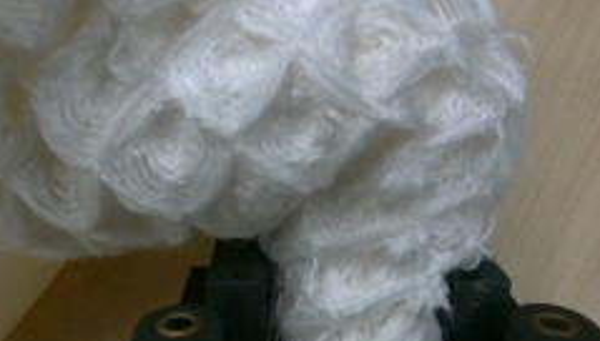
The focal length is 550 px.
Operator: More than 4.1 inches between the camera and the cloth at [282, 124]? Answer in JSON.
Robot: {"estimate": false}
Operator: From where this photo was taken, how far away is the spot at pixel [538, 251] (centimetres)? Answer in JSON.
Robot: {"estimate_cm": 13.5}
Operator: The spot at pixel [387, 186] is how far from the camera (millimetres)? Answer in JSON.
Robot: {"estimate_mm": 74}
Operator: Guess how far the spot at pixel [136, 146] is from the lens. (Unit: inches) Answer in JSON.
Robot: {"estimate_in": 2.7}
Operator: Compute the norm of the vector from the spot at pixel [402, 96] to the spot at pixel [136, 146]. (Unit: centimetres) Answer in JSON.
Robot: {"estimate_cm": 3.4}
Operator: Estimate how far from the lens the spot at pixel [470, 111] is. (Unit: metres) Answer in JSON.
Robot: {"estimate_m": 0.075}
